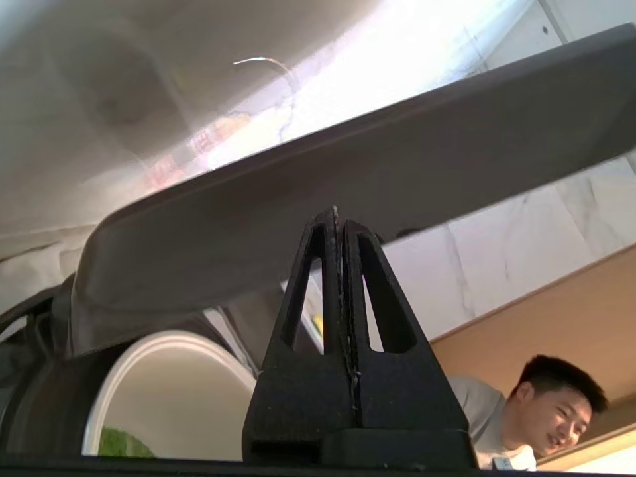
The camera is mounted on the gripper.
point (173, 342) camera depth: 37.5 cm
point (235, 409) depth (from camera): 43.4 cm
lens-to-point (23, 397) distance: 22.6 cm
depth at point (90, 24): 21.7 cm
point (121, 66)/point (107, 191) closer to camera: point (121, 66)
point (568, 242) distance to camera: 119.3 cm
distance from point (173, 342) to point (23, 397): 15.3 cm
